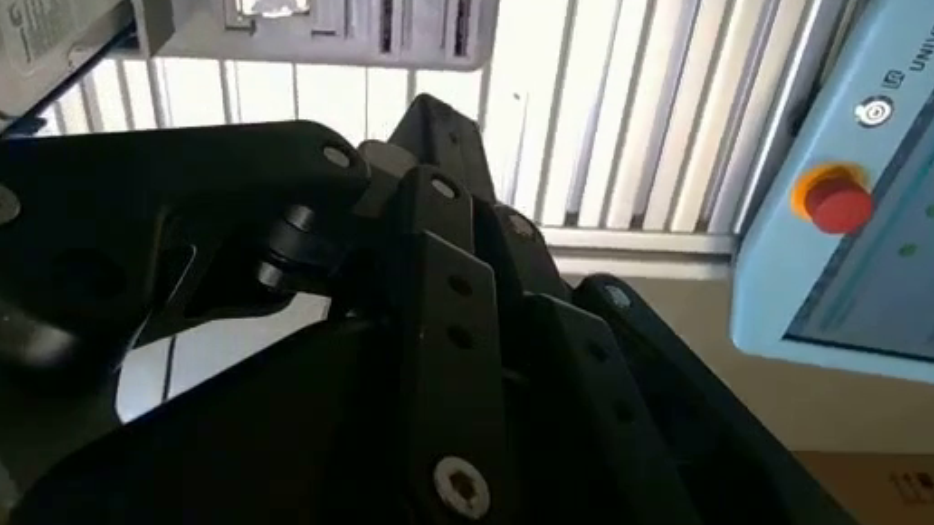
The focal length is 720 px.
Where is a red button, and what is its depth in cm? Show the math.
Pixel: (838, 205)
Edge pixels: (816, 182), (861, 227)
Span in pixels = sqrt((861 - 816)**2 + (227 - 182)**2) = 64 px
Actual span ~ 3.2 cm
Distance from the camera = focal length * actual span / span in pixels = 720 * 3.2 / 64 = 36.0 cm
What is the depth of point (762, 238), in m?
0.392
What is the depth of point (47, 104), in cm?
26.9
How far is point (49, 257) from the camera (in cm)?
7.1
